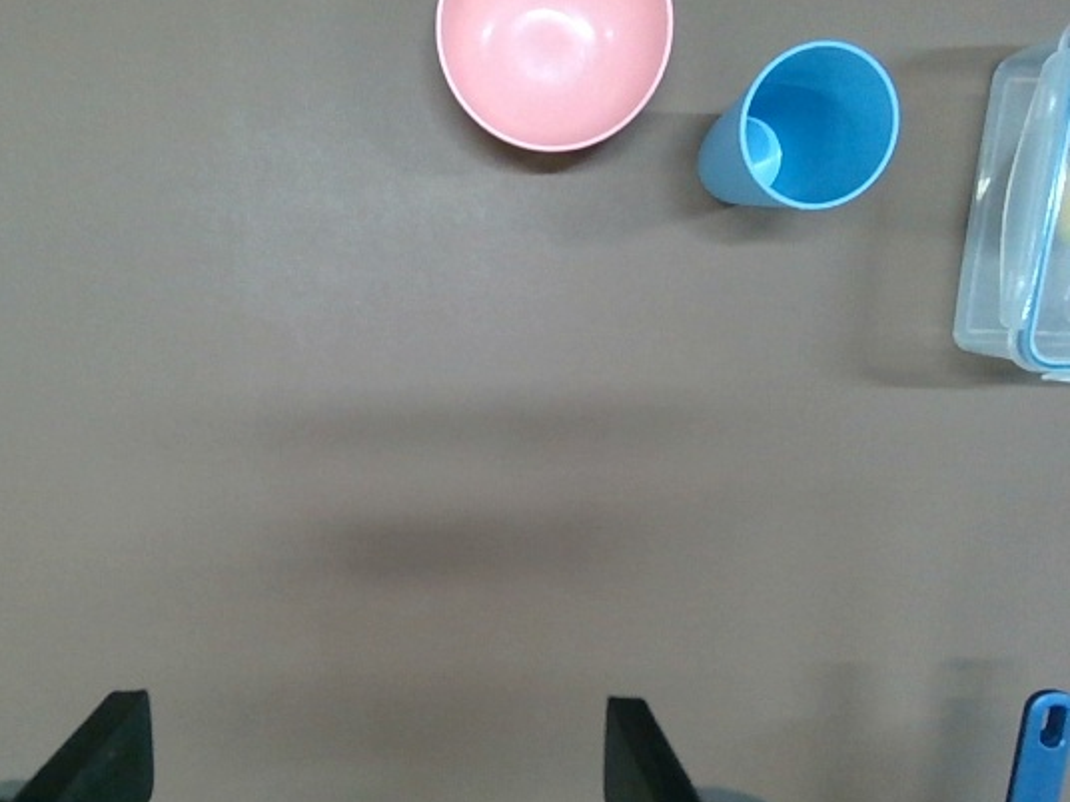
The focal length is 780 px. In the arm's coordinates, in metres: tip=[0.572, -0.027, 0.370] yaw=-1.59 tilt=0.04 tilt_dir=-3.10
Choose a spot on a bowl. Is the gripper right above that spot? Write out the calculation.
Bowl: at (553, 38)
Going straight down, the gripper lands at: (414, 437)
Gap right in the image ~ 0.090 m
Gap up in the image ~ 0.251 m
Image right, in the arm's axes = (cos(yaw), sin(yaw)) = (cos(-1.59), sin(-1.59)) = (-0.019, -1.000)
Image up, in the arm's axes = (-sin(yaw), cos(yaw)) = (1.000, -0.019)
Move = gap right * image right + gap up * image up = 0.090 * (-0.019, -1.000) + 0.251 * (1.000, -0.019) = (0.249, -0.095) m
New position = tip + move = (0.572, -0.027) + (0.249, -0.095) = (0.821, -0.122) m
Distance to move = sqrt(0.249**2 + (-0.095)**2) = 0.267 m
Lined up (within 0.02 m)? 0.267 >= 0.02, so no
